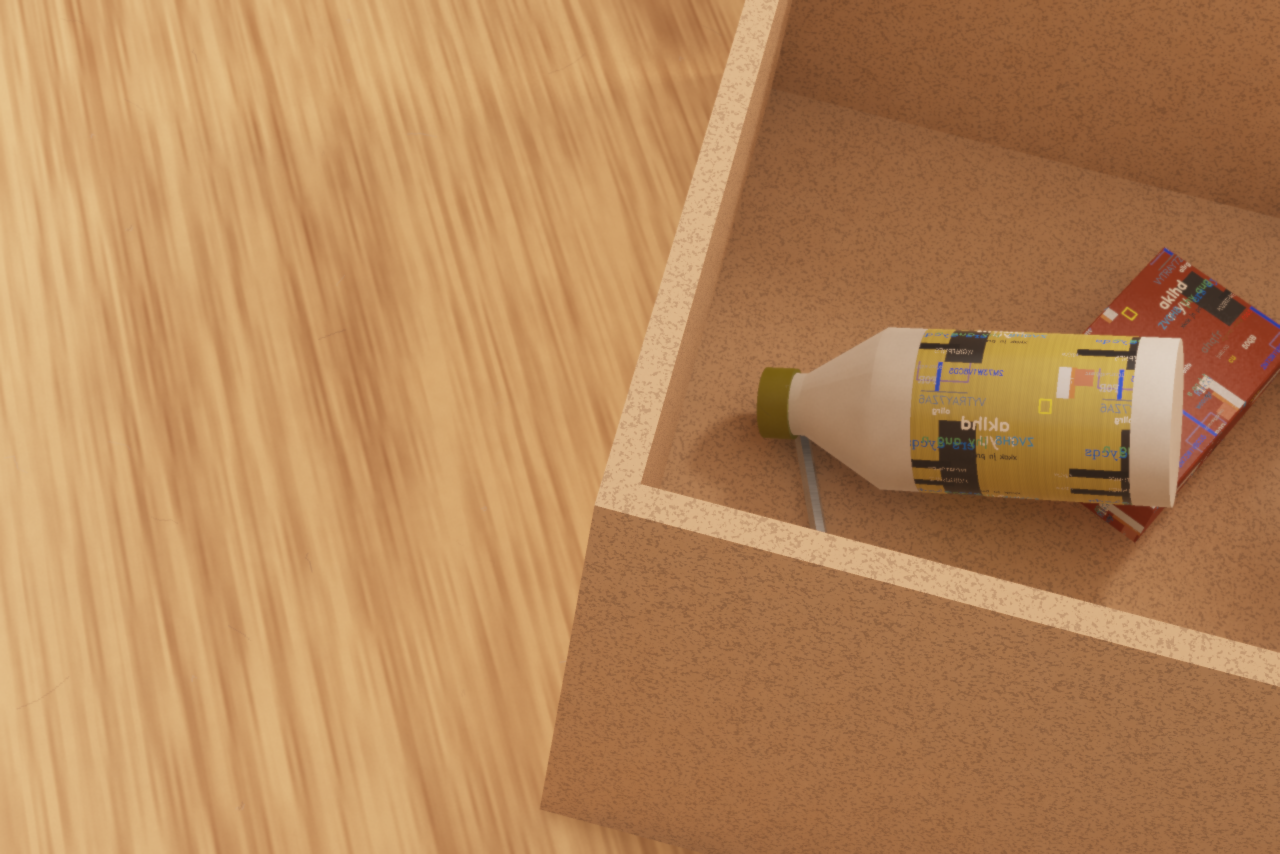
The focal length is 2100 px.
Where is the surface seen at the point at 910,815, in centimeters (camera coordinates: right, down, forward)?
(9.3, 13.4, 72.3)

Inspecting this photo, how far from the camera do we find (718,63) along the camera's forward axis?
1017 millimetres

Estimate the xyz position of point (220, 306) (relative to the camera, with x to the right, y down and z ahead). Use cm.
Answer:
(-18.1, -5.2, 90.4)

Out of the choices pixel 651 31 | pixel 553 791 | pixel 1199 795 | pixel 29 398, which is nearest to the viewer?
pixel 1199 795

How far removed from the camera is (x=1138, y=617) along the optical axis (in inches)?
24.01

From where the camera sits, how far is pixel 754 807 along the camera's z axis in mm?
747

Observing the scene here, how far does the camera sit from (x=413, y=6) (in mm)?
1015

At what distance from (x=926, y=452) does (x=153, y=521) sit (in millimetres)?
311

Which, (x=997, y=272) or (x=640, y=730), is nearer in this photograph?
(x=640, y=730)

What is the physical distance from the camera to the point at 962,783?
0.695 meters

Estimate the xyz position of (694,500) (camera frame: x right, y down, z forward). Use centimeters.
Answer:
(1.6, 2.2, 61.5)

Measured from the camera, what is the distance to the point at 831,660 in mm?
650

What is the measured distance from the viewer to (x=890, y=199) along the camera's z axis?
38.47 inches

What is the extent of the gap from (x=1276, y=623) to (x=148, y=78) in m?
0.558

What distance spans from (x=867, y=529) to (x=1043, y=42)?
0.243 m

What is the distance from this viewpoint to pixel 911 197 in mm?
979

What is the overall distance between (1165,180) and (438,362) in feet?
1.184

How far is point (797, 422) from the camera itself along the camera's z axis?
868 mm

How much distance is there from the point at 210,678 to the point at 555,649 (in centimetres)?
13.4

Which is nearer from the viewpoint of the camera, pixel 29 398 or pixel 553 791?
pixel 553 791

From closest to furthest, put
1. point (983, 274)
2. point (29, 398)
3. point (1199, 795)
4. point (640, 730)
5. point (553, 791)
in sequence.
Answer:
point (1199, 795) < point (640, 730) < point (553, 791) < point (29, 398) < point (983, 274)

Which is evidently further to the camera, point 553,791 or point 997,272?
point 997,272

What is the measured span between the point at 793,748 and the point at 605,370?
0.253m
